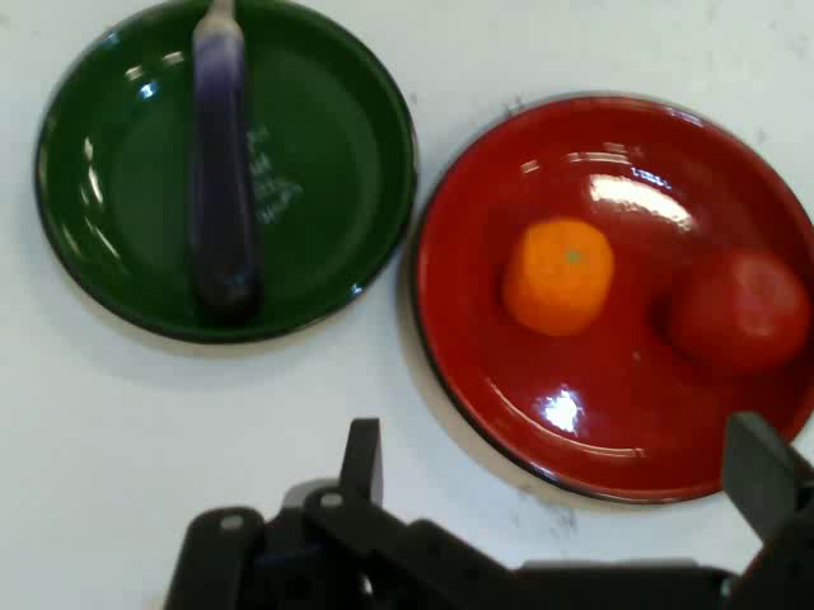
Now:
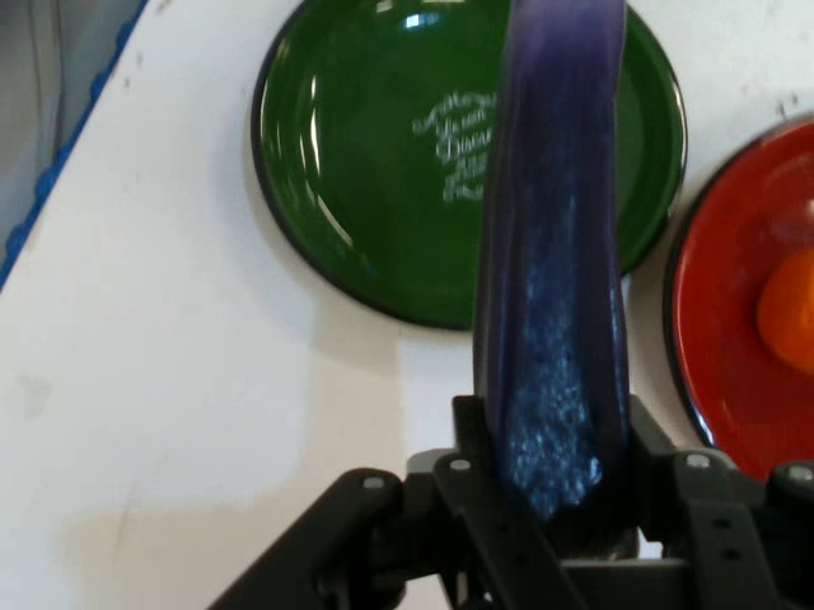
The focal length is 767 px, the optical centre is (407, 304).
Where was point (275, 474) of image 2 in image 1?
[91, 494]
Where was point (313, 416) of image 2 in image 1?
[122, 437]
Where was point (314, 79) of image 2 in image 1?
[94, 140]
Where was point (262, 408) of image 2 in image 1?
[74, 437]
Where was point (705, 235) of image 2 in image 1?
[444, 230]
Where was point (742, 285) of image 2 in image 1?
[488, 268]
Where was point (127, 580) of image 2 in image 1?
out of view
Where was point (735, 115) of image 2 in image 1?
[472, 126]
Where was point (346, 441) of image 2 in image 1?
[154, 454]
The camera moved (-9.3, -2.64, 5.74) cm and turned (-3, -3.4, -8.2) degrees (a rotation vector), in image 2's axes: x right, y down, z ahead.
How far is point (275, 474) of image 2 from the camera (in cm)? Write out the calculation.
Same point in image 1: (91, 494)
Lens distortion: small
Corrected for the turn = (91, 494) rotated by (3, 3.4, 8.2) degrees = (126, 406)
Parallax in x = 126 - 275 = -149 px
Pixels from centre = 126 - 407 = -281 px
Depth = (focal length × move right - pixels from centre × move ahead) / parallax = (767 × (-9.3) - (-281) × 5.74) / (-149) = (-7133.1 - (-1612.94)) / (-149) = -5520.16 / (-149) = 37.0 cm
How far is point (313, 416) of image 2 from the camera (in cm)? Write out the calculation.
Same point in image 1: (122, 437)
Lens distortion: small
Corrected for the turn = (122, 437) rotated by (3, 3.4, 8.2) degrees = (162, 356)
Parallax in x = 162 - 313 = -151 px
Pixels from centre = 162 - 407 = -245 px
Depth = (focal length × move right - pixels from centre × move ahead) / parallax = (767 × (-9.3) - (-245) × 5.74) / (-151) = (-7133.1 - (-1406.3)) / (-151) = -5726.8 / (-151) = 37.9 cm
